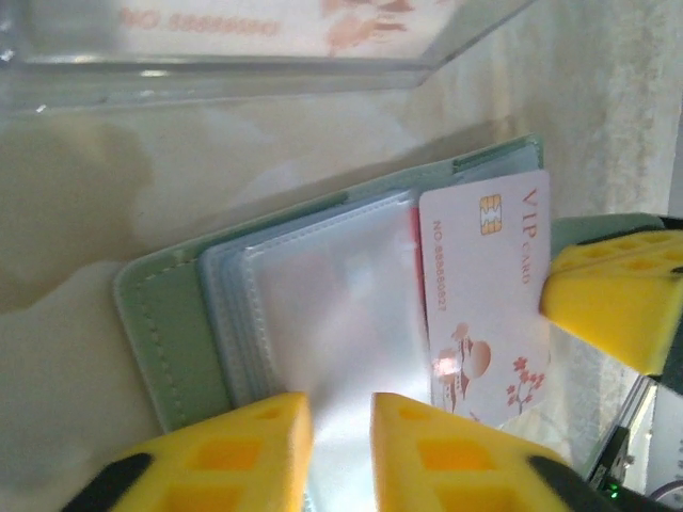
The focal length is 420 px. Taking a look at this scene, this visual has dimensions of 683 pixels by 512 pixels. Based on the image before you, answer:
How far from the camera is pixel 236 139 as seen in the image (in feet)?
0.281

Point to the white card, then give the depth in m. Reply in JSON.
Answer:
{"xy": [486, 309], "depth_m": 0.132}

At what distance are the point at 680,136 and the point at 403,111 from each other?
558 millimetres

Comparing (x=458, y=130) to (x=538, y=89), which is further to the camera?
(x=538, y=89)

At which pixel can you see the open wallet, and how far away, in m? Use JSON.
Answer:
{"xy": [160, 320], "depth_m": 0.079}

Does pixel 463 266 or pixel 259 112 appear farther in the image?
pixel 463 266

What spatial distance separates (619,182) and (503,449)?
31.5 centimetres

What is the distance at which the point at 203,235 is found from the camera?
3.28 inches

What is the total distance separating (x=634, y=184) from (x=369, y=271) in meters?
0.343

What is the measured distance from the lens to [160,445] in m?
0.066

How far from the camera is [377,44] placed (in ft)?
0.306

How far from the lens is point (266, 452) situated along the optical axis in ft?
0.215

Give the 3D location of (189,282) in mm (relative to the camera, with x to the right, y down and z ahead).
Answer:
(-28, 4, 80)

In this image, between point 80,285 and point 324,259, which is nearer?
point 80,285

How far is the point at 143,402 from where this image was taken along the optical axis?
0.079 metres

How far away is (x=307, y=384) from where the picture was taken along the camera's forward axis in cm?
9.2

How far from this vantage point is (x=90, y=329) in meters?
0.071

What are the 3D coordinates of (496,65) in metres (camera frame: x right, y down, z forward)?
(0.061, -0.073, 0.157)

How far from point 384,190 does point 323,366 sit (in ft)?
0.172
